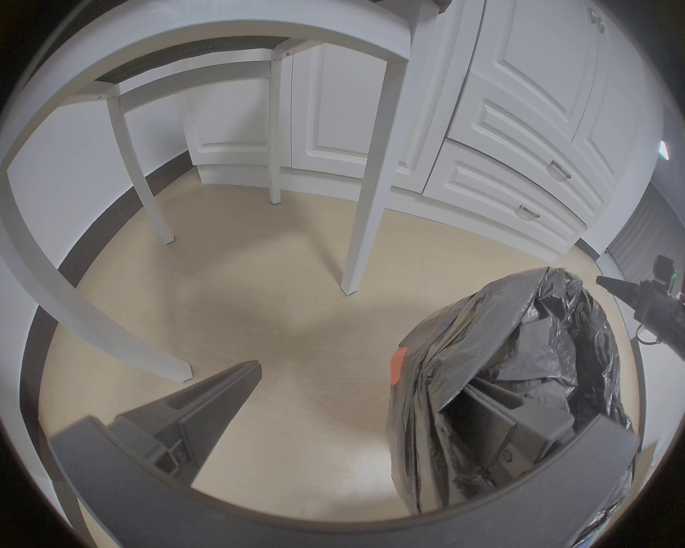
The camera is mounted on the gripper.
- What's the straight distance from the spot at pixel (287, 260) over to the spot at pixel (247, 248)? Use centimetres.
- Approximately 10.8cm.
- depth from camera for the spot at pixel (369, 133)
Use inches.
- 15.9in from the camera.
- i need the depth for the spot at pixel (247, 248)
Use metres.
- It's about 0.403m away.
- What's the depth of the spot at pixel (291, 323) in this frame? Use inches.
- That's 12.3in.
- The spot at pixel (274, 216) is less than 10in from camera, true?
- no
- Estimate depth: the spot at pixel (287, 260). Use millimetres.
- Its depth is about 397mm.
